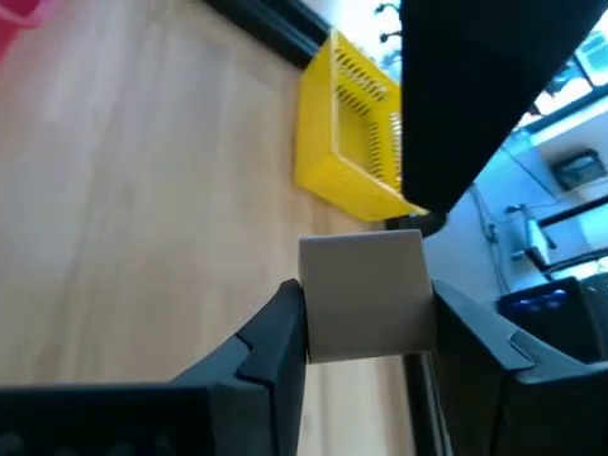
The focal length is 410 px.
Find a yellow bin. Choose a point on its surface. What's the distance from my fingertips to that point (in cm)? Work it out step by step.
Where the fingertips would meet: pixel (365, 298), depth ≈ 10.9 cm
Yellow bin: pixel (350, 124), depth ≈ 42.3 cm
Forward = object depth - fingertip depth = 42.3 - 10.9 = 31.4 cm
Right of the fingertips ≈ 1.5 cm
Down from the fingertips ≈ -12.5 cm
Total distance = √(forward² + right² + down²) = √(31.4² + 1.5² + (-12.5)²) = 33.8 cm
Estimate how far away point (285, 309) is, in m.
0.087
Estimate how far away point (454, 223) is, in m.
2.656
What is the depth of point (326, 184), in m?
0.326
